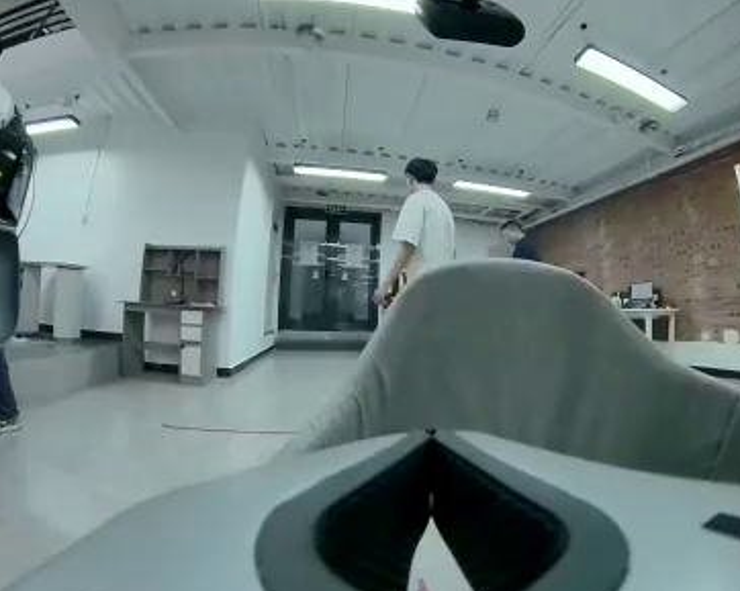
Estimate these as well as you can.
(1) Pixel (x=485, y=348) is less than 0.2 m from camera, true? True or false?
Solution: false
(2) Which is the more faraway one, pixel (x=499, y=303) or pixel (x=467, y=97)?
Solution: pixel (x=467, y=97)
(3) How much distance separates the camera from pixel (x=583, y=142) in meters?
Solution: 3.05 m
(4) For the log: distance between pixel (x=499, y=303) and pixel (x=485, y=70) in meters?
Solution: 2.79 m
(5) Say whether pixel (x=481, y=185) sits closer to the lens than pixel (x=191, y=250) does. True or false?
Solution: false
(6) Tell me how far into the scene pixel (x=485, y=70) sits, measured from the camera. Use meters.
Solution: 2.14 m
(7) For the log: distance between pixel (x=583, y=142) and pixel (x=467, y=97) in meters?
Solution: 1.77 m
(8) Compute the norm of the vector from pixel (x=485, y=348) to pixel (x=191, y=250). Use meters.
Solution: 3.40 m
